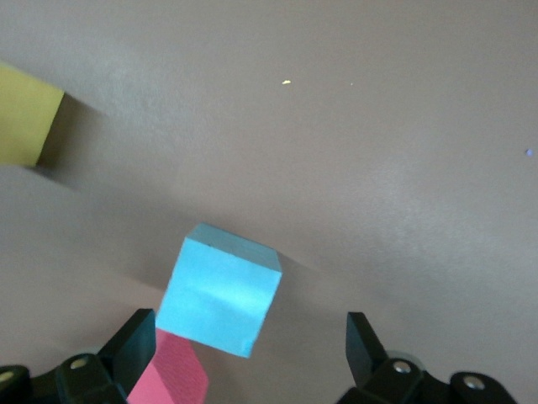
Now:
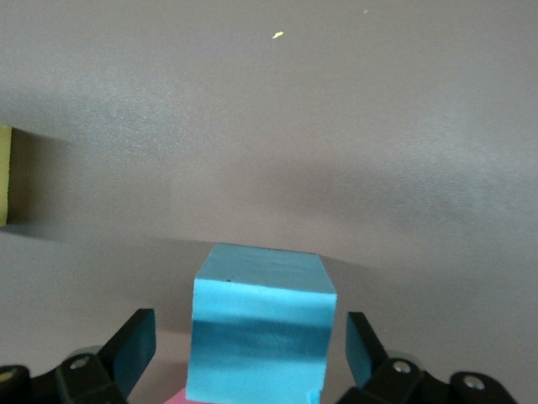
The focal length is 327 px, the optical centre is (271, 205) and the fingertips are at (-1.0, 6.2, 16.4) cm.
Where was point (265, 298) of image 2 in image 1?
[231, 263]
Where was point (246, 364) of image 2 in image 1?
[205, 308]
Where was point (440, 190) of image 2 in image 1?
[375, 224]
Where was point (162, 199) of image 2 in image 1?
[168, 178]
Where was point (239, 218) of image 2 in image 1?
[223, 207]
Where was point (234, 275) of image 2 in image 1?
[213, 243]
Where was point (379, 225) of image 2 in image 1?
[325, 239]
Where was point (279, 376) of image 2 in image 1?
[226, 324]
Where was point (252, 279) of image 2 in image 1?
[225, 249]
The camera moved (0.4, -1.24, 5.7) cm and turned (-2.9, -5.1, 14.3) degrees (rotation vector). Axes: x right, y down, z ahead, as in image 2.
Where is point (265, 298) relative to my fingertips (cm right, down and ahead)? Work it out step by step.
Match in image 1: (231, 263)
Lens distortion: small
Corrected for the turn = (231, 263) rotated by (2.9, 5.1, -14.3) degrees = (273, 250)
Parallax in y = 250 - 298 = -48 px
Pixels from centre = 250 - 205 = 45 px
Depth = (focal length · move down - pixels from centre · move ahead) / parallax = (327 · (-1.24) - 45 · 5.7) / (-48) = (-405.48 - 256.5) / (-48) = -661.98 / (-48) = 13.8 cm
Right of the camera = (x - centre x) · depth / focal length = (265 - 271) · 13.8 / 327 = -0.3 cm
Down from the camera = (y - centre y) · depth / focal length = (298 - 205) · 13.8 / 327 = 3.9 cm
From the fingertips = (right, down, depth) - fingertips = (-0.3, 3.9, 13.8) - (-1.0, 6.2, 16.4) = (0.7, -2.3, -2.6) cm
Between the fingers? no
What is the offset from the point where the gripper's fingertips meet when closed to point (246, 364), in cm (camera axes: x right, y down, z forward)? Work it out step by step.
Match in image 1: (205, 308)
Lens distortion: small
Corrected for the turn = (205, 308) rotated by (2.9, 5.1, -14.3) degrees = (260, 298)
Parallax in y = 298 - 364 = -66 px
Pixels from centre = 298 - 205 = 93 px
Depth = (focal length · move down - pixels from centre · move ahead) / parallax = (327 · (-1.24) - 93 · 5.7) / (-66) = (-405.48 - 530.1) / (-66) = -935.58 / (-66) = 14.2 cm
Right of the camera = (x - centre x) · depth / focal length = (246 - 271) · 14.2 / 327 = -1.1 cm
Down from the camera = (y - centre y) · depth / focal length = (364 - 205) · 14.2 / 327 = 6.9 cm
From the fingertips = (right, down, depth) - fingertips = (-1.1, 6.9, 14.2) - (-1.0, 6.2, 16.4) = (-0.1, 0.7, -2.2) cm
Between the fingers? yes
